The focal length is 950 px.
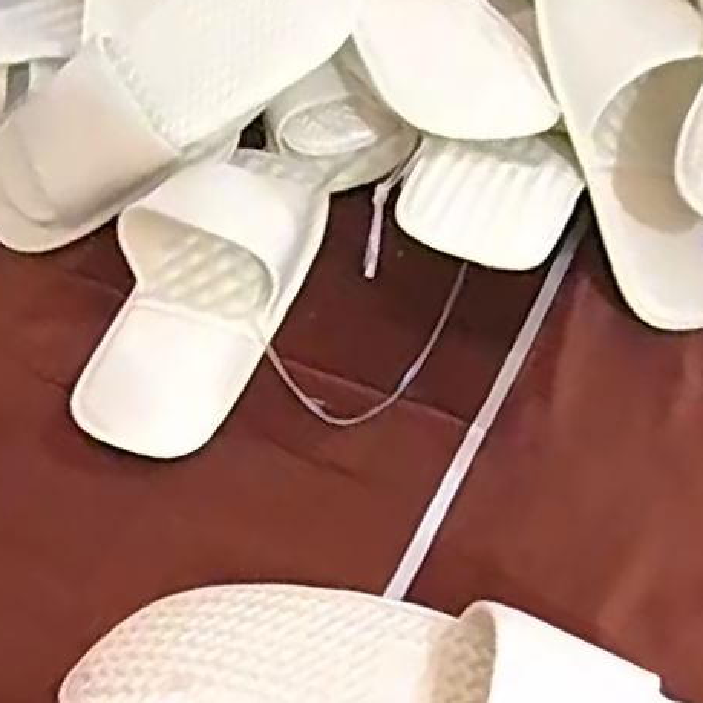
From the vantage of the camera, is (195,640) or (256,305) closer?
(195,640)

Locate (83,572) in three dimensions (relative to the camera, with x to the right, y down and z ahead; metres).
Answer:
(-0.143, 0.117, 0.486)

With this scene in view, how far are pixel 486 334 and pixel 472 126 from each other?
5.21 inches

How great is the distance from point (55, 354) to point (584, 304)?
32.9 centimetres

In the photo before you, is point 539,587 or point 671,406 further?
point 671,406

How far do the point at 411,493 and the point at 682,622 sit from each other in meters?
0.150

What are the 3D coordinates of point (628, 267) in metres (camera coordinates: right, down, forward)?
(0.166, -0.048, 0.604)

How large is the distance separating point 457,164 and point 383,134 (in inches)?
4.58

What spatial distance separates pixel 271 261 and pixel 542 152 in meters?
0.184

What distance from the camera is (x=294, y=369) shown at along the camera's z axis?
1.883ft

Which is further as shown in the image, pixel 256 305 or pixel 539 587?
pixel 256 305

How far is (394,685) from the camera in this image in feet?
1.280

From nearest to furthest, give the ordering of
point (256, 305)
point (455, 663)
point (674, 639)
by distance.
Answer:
point (455, 663), point (674, 639), point (256, 305)

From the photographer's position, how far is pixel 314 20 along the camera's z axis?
642 mm

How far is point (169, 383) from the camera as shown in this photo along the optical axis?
0.549 metres

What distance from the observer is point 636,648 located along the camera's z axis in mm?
457

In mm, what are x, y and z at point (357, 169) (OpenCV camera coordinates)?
(2, -125, 692)

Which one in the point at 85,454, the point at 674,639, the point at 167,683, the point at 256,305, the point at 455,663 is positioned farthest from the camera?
the point at 256,305

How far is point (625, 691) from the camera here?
405mm

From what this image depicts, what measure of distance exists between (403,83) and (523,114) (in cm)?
7.7

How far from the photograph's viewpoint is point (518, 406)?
22.18 inches

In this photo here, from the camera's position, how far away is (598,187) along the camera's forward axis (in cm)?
61.4

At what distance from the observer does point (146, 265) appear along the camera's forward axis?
0.616 metres
